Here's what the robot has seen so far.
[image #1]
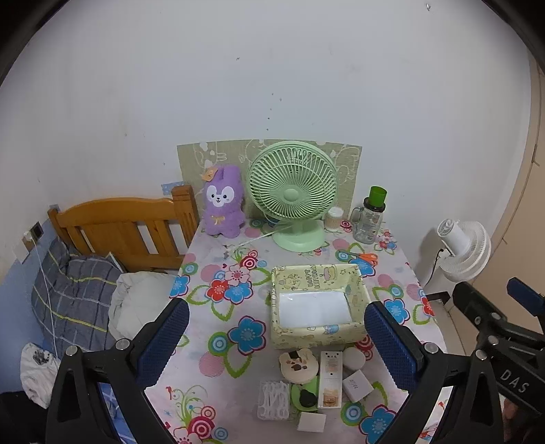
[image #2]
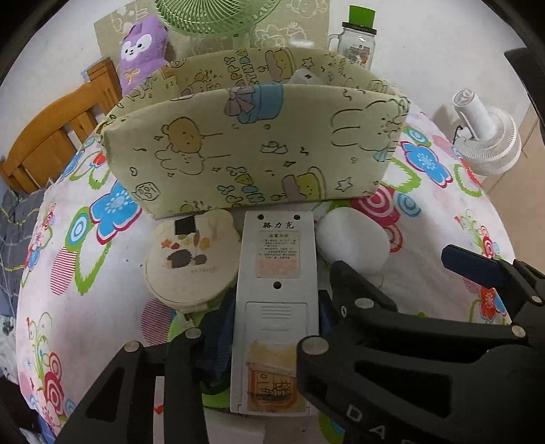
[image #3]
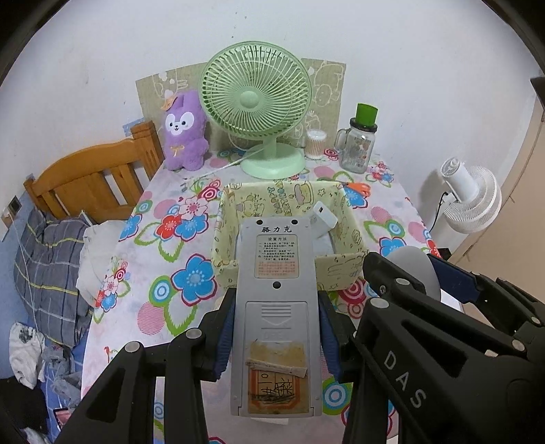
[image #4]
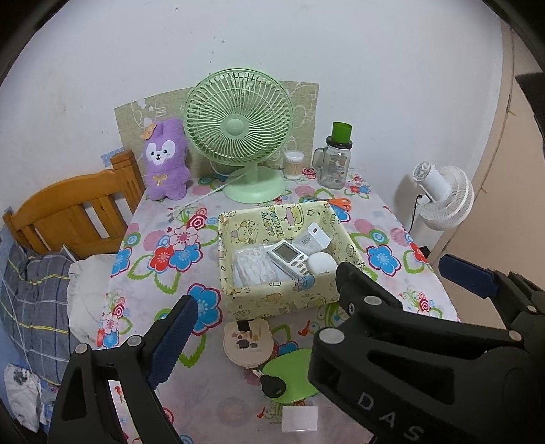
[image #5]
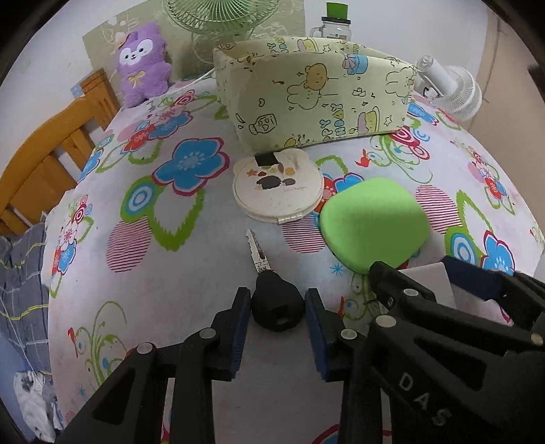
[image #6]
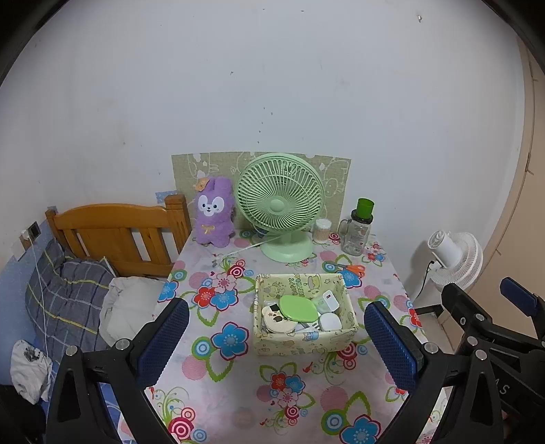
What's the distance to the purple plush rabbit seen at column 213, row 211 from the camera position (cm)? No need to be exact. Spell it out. sixty-four centimetres
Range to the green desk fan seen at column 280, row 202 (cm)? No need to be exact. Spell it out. forty-eight centimetres
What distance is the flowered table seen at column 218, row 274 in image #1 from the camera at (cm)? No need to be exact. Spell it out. fifty-five centimetres
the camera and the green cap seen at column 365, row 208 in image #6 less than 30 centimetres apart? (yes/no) no
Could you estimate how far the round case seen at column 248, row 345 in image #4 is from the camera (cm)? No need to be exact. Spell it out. twenty-seven centimetres
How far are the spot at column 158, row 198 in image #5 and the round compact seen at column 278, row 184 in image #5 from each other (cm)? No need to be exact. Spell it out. twelve centimetres
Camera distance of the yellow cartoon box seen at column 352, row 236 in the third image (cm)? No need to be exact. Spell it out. twenty-eight centimetres
